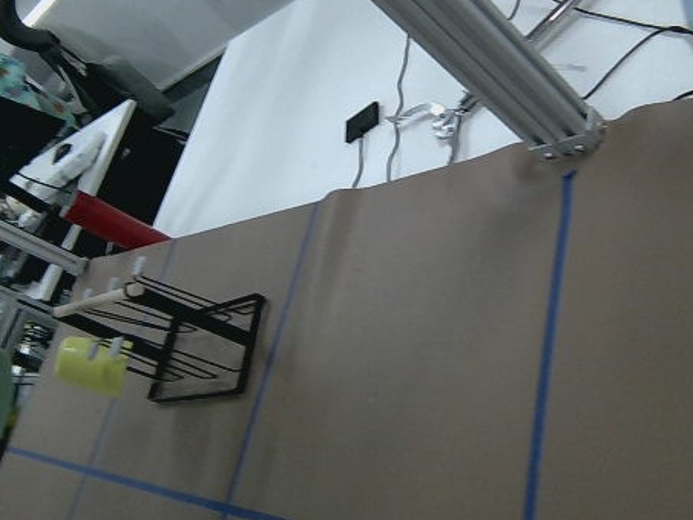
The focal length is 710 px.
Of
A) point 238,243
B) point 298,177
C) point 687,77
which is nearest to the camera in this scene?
point 687,77

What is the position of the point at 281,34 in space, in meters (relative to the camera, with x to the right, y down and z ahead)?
(-0.149, -0.516, 1.610)

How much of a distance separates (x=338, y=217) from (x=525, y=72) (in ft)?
1.24

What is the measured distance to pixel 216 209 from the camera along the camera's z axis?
1443 millimetres

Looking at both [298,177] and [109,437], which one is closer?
[109,437]

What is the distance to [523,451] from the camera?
0.55 meters

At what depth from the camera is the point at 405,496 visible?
2.042ft

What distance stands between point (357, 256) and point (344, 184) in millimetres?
317

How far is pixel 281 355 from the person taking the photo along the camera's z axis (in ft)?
2.82

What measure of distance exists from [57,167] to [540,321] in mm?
2284

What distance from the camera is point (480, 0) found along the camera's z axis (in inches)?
20.69

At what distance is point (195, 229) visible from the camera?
58.24 inches

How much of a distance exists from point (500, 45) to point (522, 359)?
0.26m

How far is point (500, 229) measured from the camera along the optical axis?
0.68m

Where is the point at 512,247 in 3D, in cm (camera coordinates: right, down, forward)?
(15.5, -1.1, 65.2)

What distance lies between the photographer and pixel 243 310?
0.97 meters

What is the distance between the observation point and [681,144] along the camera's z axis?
1.849 feet

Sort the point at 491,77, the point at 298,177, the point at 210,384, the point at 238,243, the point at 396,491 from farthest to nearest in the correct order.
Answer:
the point at 298,177
the point at 238,243
the point at 210,384
the point at 396,491
the point at 491,77

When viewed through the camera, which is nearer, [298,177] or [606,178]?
[606,178]

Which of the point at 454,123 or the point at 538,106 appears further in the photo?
the point at 454,123

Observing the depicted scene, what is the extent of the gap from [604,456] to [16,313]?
1907 mm

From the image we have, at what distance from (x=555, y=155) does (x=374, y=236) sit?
0.811 feet

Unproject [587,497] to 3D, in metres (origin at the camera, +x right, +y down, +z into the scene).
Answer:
(0.171, 0.168, 0.498)
